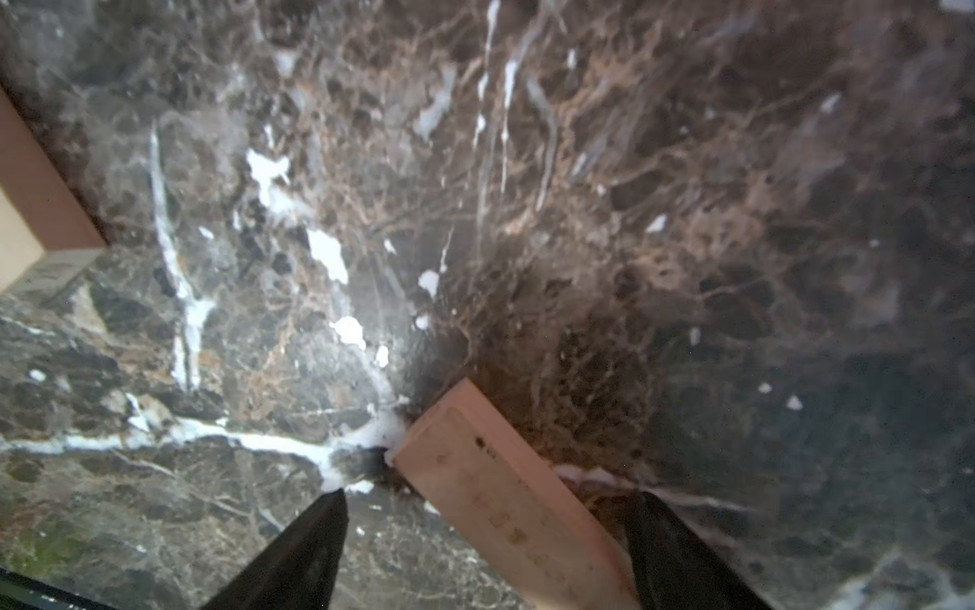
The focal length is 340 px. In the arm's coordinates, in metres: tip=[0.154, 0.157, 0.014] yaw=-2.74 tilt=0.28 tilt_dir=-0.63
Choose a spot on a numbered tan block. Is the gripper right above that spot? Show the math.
Numbered tan block: pixel (507, 490)
Where the gripper would land: (485, 508)
Offset right in the picture ≈ 0.006 m
Offset up in the picture ≈ 0.012 m
Picture right, in the arm's axes = (cos(yaw), sin(yaw)) = (cos(-2.74), sin(-2.74)) = (-0.920, -0.391)
Picture up, in the arm's axes = (-sin(yaw), cos(yaw)) = (0.391, -0.920)
Move = offset right × picture right + offset up × picture up = 0.006 × (-0.920, -0.391) + 0.012 × (0.391, -0.920) = (-0.001, -0.013) m
New position = tip + move = (0.154, 0.157) + (-0.001, -0.013) = (0.153, 0.144) m
Distance to move = √((-0.001)² + (-0.013)²) = 0.013 m
Lined up (within 0.02 m)? 0.013 < 0.02, so yes
